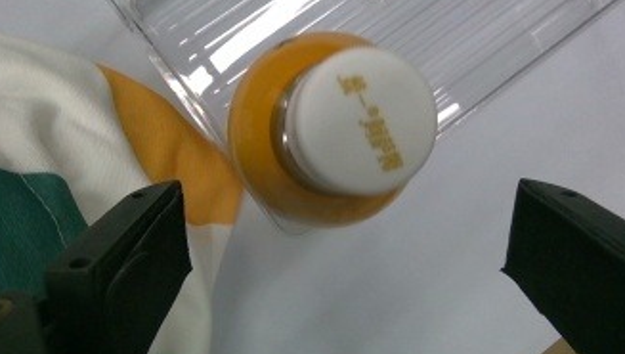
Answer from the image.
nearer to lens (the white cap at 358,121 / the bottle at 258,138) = the white cap
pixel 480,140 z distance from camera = 26.8 cm
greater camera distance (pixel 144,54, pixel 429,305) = pixel 429,305
